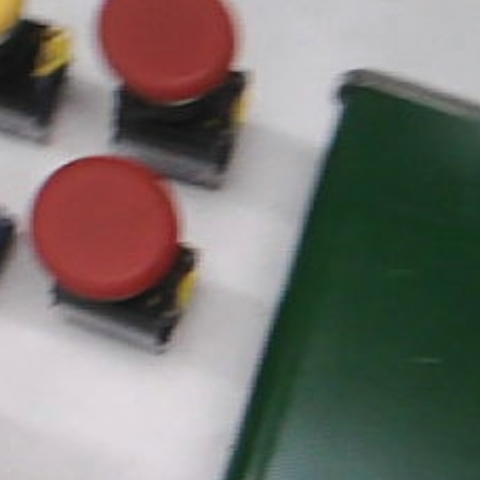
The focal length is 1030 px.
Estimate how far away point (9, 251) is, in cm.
33.0
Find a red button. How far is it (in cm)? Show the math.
Pixel: (167, 28)
Opposite edges: (100, 36), (234, 36)
Size in the image = 234 - 100 = 134 px
Physical size ≈ 3.5 cm
Distance from the camera = focal length * physical size / size in the image = 1030 * 3.5 / 134 = 26.9 cm
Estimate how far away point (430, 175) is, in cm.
27.1
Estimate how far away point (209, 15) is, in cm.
27.3
